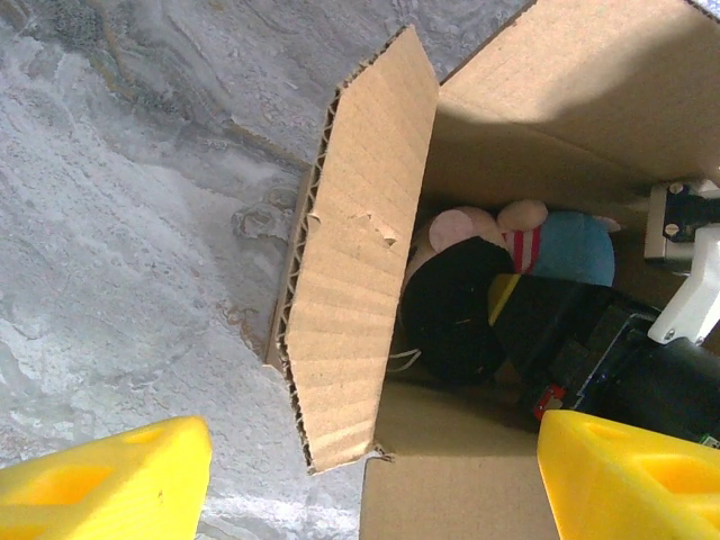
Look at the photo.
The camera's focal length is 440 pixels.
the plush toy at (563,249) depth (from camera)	27.4cm
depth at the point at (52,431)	24.5cm
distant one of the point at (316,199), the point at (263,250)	the point at (263,250)
